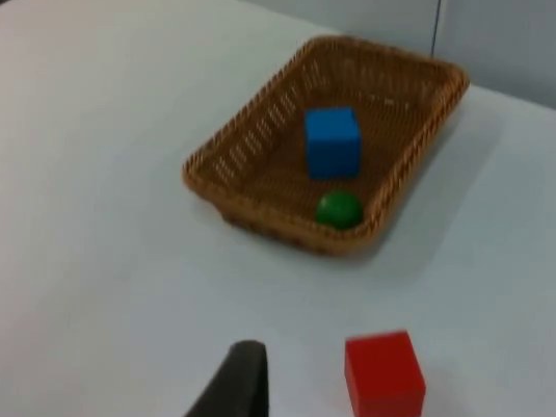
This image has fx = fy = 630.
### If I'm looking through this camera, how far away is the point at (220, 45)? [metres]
It's about 0.869 metres away.

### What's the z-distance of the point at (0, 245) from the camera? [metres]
That's 0.623 metres.

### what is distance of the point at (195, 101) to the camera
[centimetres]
Maybe 77.9 centimetres.

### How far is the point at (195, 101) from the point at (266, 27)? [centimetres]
Somewhere around 19.0 centimetres.

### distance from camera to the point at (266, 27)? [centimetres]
Its depth is about 89.7 centimetres.

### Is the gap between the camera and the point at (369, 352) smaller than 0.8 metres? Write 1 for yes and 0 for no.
1

